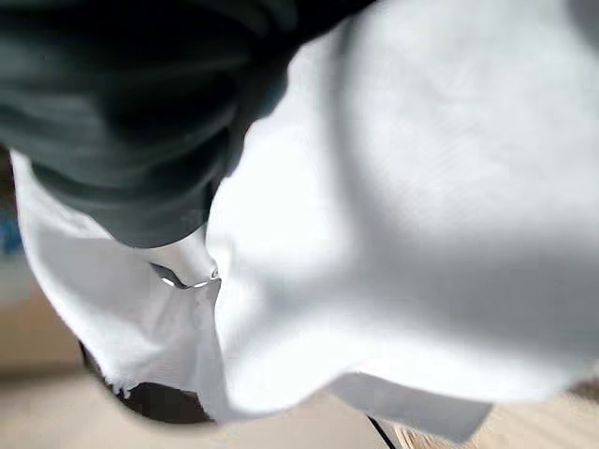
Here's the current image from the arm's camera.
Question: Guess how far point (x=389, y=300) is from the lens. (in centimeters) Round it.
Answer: 9

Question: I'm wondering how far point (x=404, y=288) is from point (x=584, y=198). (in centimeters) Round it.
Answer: 5

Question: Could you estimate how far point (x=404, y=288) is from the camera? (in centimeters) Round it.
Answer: 8

